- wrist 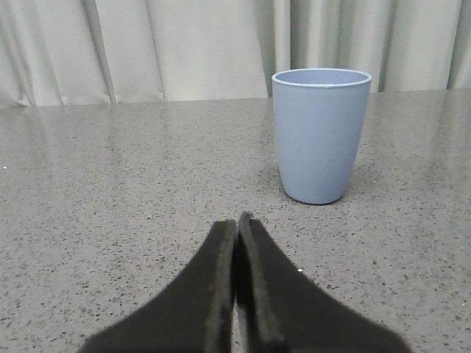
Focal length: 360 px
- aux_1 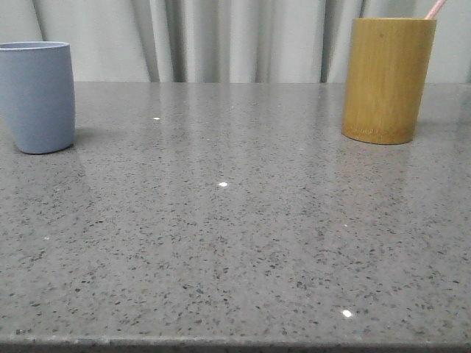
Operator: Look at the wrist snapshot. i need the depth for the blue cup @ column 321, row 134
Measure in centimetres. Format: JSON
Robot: {"answer_cm": 27.3}
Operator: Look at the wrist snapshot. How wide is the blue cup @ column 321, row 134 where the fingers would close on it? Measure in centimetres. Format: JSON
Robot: {"answer_cm": 6.8}
